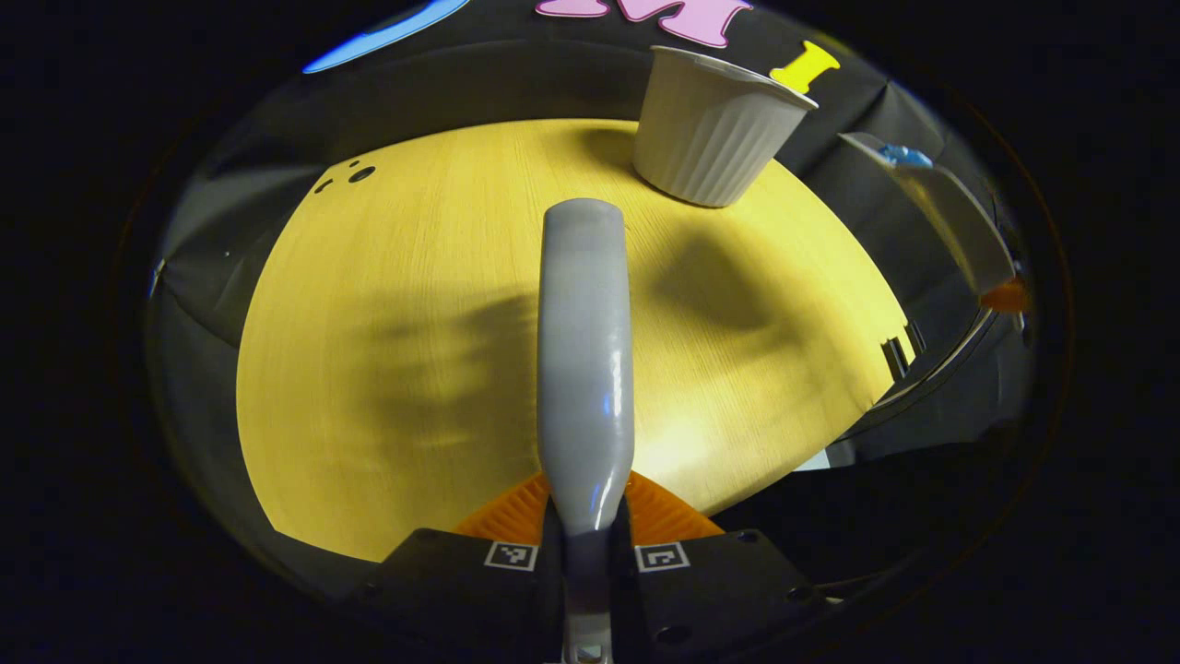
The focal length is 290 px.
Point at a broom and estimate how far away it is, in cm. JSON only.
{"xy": [585, 358], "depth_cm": 10.8}
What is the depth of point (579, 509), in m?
0.094
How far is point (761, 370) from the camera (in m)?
0.282
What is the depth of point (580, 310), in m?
0.112
